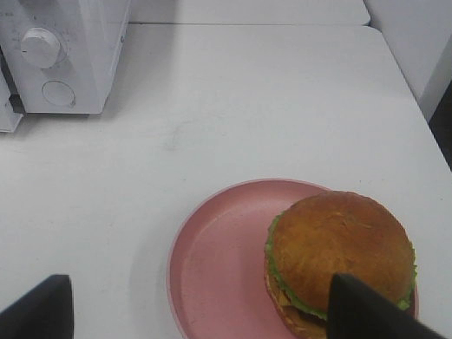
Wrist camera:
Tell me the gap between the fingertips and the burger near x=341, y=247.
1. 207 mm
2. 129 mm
1
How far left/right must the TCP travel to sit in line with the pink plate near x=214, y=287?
right by 16 mm
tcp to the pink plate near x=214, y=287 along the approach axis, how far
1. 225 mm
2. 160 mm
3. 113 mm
1
